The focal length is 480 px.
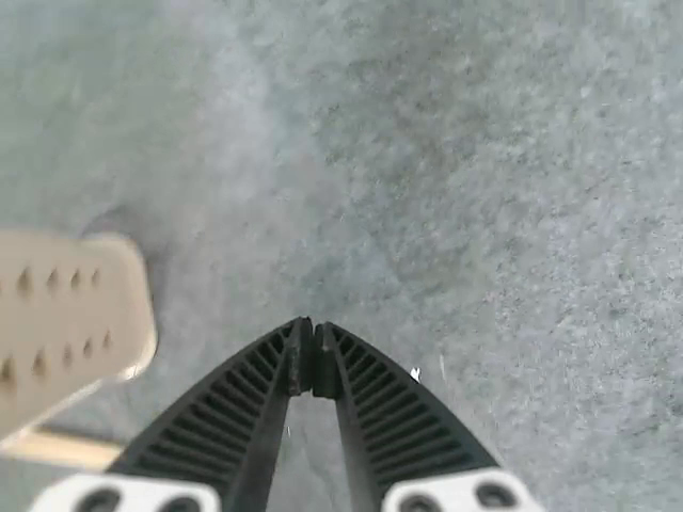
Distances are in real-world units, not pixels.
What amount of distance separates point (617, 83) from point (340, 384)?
0.765ft

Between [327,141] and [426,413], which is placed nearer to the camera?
[426,413]

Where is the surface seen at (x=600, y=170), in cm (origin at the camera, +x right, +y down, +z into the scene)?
(13.0, -4.5, 25.4)

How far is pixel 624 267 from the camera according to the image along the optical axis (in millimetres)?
256

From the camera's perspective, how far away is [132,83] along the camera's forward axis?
24.2 centimetres

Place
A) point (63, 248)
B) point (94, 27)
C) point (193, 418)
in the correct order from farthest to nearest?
point (94, 27) → point (63, 248) → point (193, 418)

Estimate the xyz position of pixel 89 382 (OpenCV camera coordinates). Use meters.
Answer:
(-0.097, 0.046, 0.178)

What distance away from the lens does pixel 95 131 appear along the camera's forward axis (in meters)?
0.24

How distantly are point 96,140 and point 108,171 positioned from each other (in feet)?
0.05

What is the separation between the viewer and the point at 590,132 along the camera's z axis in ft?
0.83

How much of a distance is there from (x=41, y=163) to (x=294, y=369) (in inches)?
7.92

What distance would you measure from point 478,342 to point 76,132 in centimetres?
23.2

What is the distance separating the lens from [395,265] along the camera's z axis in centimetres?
25.1

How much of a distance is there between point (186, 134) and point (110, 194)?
0.05 meters

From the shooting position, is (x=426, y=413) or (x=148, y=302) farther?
(x=148, y=302)

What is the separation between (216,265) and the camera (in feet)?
0.81

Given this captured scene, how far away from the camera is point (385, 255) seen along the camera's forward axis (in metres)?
0.25

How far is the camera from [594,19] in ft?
0.82

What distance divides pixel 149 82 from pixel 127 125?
24mm

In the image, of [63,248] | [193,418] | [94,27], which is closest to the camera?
[193,418]

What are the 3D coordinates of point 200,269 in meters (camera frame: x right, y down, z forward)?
(-0.078, 0.007, 0.246)

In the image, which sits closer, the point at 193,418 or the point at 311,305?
the point at 193,418

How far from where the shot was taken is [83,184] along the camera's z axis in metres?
0.24
